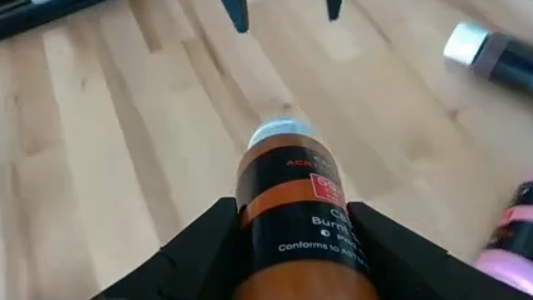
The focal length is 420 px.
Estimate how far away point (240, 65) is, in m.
0.34
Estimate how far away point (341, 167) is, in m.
0.28
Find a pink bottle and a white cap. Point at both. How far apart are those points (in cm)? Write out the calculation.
Pink bottle: at (532, 238), depth ~ 21.3 cm
White cap: at (469, 35), depth ~ 29.7 cm
Difference across the image ~ 12.8 cm
Depth difference = 29.7 - 21.3 = 8.4 cm
Straight-line distance = sqrt(difference across the image**2 + depth difference**2) = sqrt(12.8**2 + 8.4**2) = 15.3 cm
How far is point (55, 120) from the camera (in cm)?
33.5
